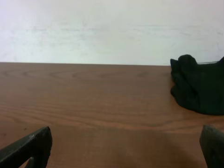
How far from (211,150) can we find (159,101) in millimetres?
324

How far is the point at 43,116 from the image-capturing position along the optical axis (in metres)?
0.38

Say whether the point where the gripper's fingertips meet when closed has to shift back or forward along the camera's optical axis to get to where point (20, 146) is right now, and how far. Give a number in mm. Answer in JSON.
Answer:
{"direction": "back", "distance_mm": 20}

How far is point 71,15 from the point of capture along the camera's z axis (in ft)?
1.87

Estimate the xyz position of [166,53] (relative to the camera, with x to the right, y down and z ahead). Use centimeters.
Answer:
(20.8, -11.6, 56.6)

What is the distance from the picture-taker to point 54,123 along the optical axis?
35.5 centimetres

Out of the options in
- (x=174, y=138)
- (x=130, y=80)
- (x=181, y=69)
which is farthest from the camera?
(x=130, y=80)

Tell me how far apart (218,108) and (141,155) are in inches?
8.48

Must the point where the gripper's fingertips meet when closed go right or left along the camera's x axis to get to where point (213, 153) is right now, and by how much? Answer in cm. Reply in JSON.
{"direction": "right", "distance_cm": 4.7}

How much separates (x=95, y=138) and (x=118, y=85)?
0.688 ft

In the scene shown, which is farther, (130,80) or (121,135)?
(130,80)

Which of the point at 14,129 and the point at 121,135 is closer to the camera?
the point at 121,135

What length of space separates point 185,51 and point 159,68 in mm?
112

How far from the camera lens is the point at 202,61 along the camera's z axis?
0.55 metres

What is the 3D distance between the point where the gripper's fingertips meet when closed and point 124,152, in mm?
202

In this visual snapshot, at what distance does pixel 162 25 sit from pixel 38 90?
0.47m

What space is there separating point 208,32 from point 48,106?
0.57m

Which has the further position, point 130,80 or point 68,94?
point 130,80

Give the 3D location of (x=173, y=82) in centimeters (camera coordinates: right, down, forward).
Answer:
(20.2, -0.7, 47.9)

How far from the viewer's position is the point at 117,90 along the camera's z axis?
456mm

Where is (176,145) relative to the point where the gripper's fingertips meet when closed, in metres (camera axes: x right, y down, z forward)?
(0.114, 0.082, 0.182)

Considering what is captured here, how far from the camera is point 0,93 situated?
0.48 m

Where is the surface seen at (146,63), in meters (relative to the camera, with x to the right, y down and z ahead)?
(0.141, -0.084, 0.600)

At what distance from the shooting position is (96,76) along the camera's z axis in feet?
1.79

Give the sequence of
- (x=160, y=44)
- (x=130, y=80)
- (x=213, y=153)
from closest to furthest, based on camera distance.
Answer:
(x=213, y=153), (x=130, y=80), (x=160, y=44)

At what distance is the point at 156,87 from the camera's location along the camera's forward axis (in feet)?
1.49

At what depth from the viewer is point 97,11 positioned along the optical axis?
545mm
